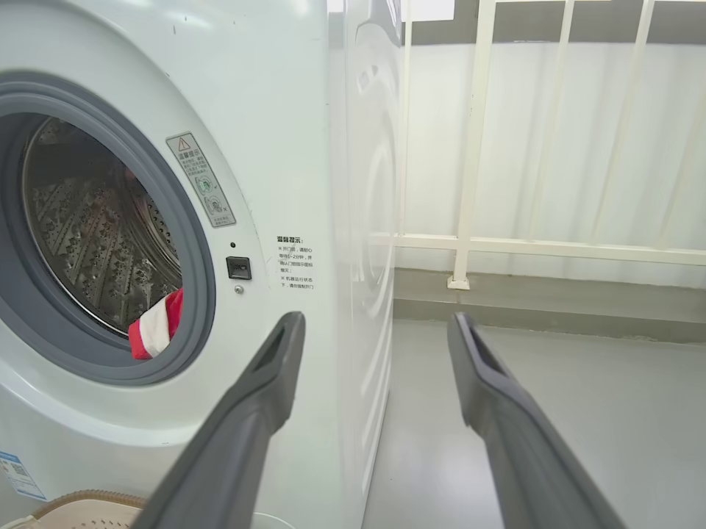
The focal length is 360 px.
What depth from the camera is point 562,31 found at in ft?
3.492

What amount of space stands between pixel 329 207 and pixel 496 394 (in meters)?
0.236

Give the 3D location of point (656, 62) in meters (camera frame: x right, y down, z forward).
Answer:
(0.881, -0.590, 1.026)

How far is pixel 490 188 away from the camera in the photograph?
1.262 metres

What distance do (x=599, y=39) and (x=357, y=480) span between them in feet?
4.382

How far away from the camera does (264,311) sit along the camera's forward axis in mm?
358

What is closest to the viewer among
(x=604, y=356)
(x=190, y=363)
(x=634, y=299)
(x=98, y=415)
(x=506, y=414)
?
(x=506, y=414)

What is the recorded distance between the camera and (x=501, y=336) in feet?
3.693

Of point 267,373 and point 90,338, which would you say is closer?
point 267,373

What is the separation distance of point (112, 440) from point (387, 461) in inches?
19.03

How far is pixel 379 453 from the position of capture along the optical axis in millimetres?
714

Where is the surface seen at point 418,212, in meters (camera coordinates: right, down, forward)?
(0.240, -0.190, 1.339)

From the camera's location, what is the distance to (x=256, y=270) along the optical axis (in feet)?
1.141

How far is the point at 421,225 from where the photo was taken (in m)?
1.350

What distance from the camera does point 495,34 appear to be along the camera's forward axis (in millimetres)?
1125

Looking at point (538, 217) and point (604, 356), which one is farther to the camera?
point (538, 217)

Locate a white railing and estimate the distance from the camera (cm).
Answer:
(555, 246), 116.9 cm

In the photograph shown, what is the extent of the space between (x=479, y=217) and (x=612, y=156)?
439mm
